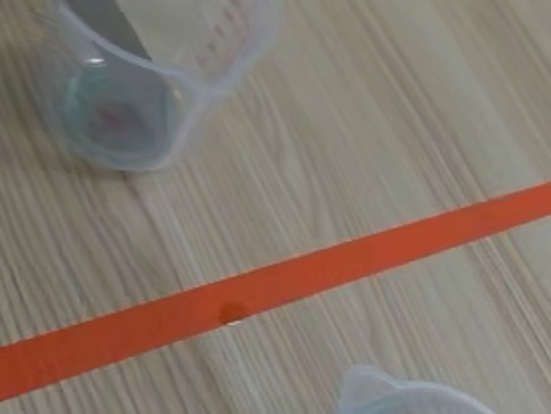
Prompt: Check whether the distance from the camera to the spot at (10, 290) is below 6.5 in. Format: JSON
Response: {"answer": false}

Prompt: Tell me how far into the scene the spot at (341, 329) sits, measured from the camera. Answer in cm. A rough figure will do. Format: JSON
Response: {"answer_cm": 36}

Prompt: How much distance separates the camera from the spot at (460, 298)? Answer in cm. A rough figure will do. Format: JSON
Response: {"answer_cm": 39}

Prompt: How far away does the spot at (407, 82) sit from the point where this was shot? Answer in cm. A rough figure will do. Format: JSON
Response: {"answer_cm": 46}

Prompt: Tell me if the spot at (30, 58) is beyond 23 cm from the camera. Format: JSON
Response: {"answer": true}

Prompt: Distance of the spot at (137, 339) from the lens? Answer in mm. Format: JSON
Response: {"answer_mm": 315}

